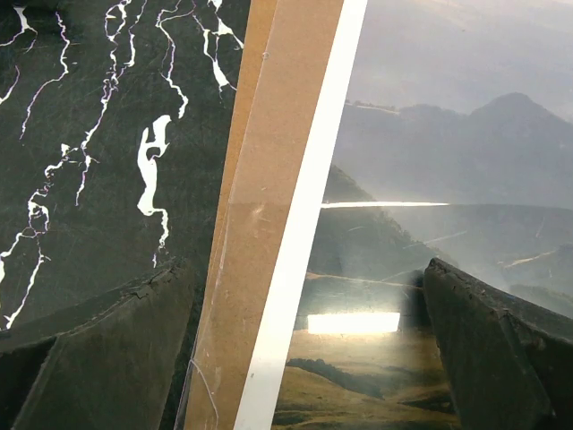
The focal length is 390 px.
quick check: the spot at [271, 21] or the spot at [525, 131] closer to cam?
The spot at [525, 131].
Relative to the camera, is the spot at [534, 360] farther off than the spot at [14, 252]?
Nope.
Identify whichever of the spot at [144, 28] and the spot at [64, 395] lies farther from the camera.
The spot at [144, 28].
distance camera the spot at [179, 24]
21.4 cm.
